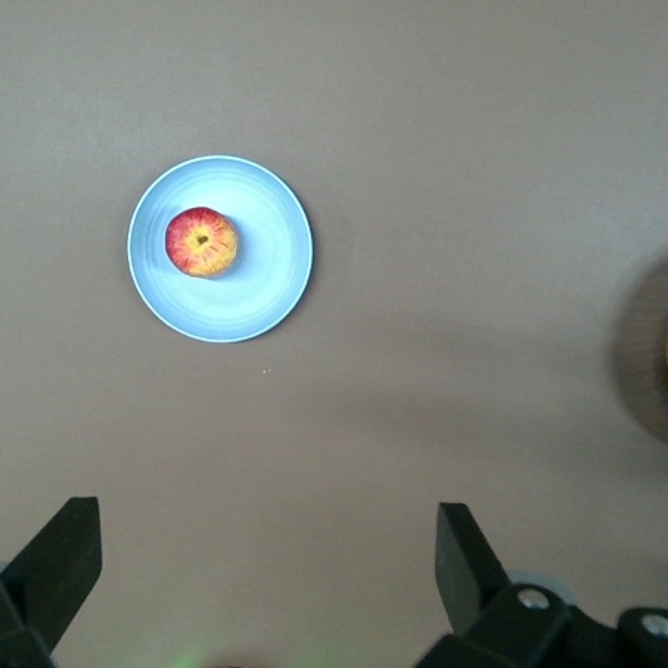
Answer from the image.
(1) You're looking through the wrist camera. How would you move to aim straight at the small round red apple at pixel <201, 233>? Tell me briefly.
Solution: Go 9.5 centimetres left and 11.3 centimetres up.
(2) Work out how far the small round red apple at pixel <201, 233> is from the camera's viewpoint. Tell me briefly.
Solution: Around 57.5 centimetres.
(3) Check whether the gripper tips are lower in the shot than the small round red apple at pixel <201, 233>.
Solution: Yes.
